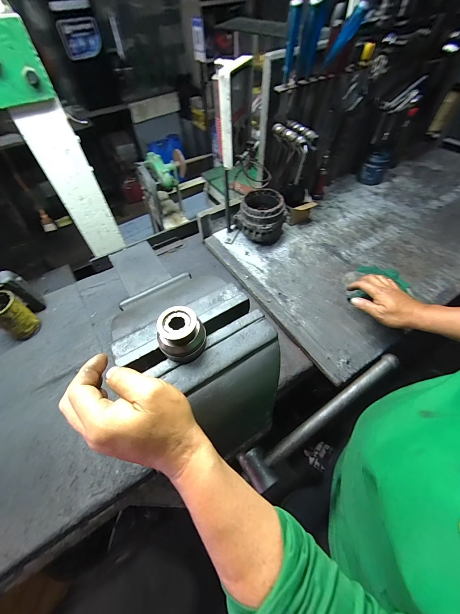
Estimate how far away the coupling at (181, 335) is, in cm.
31.3
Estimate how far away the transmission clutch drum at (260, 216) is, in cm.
77.7
